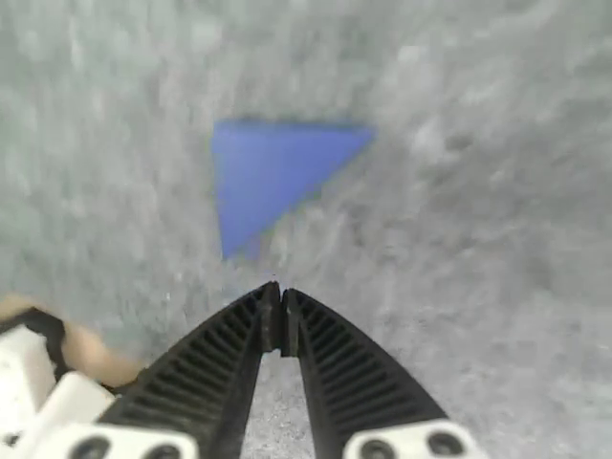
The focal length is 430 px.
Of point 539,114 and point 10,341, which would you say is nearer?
point 539,114

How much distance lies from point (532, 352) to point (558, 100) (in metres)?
0.10

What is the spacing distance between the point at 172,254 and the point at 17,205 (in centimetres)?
5.5

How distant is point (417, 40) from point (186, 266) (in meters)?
0.11

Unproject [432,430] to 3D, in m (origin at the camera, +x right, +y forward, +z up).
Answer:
(0.021, 0.077, -0.036)

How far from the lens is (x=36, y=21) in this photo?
12.5cm

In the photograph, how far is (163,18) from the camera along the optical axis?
0.408 feet

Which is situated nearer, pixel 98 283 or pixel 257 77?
pixel 257 77

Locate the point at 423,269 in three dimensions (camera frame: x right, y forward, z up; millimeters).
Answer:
(39, 156, -14)

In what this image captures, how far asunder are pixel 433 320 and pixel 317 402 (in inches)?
3.54

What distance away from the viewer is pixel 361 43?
126 mm

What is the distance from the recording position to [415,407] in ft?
0.27

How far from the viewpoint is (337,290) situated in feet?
0.53

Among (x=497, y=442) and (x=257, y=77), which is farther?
(x=497, y=442)

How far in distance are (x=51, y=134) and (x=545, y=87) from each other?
0.15m

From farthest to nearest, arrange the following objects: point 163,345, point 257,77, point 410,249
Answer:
point 163,345, point 410,249, point 257,77

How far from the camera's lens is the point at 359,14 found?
123mm

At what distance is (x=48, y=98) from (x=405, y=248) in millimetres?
126

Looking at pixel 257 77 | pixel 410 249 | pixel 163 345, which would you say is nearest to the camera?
pixel 257 77

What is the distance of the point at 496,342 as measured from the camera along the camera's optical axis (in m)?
0.17

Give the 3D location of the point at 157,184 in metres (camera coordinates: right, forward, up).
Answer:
(-0.053, 0.145, 0.015)

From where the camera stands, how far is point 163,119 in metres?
0.14

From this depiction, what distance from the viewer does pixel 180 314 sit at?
0.17m
